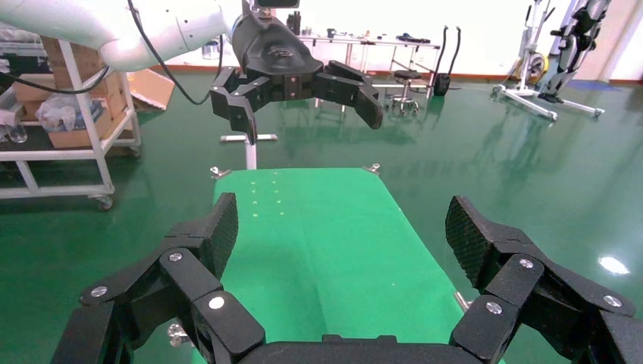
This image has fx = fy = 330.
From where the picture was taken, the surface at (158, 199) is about 176.9 centimetres away.
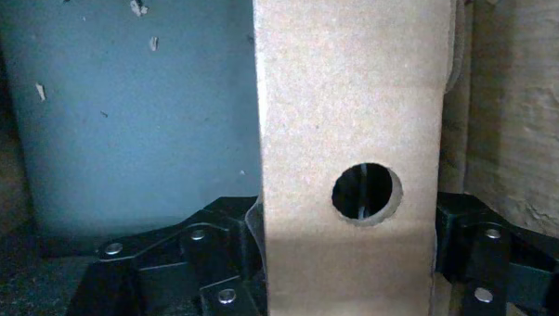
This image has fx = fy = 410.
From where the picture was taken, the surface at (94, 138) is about 26.4 centimetres away.
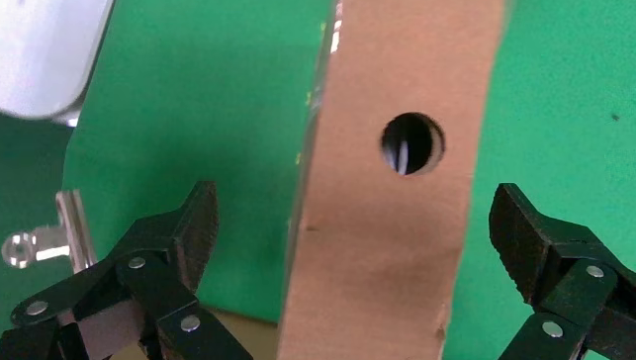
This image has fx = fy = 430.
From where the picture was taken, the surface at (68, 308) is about 9.0 centimetres away.
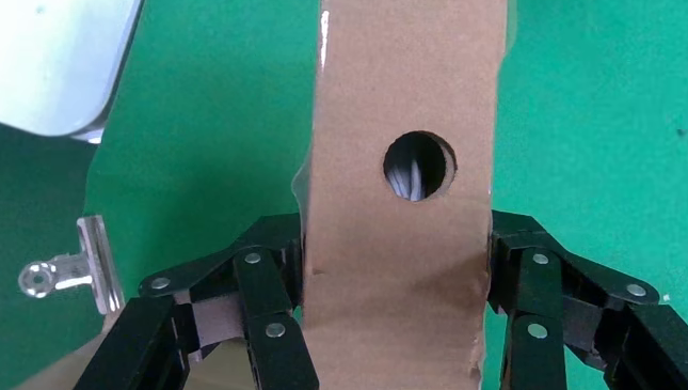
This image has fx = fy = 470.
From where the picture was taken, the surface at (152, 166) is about 33.2 centimetres away.
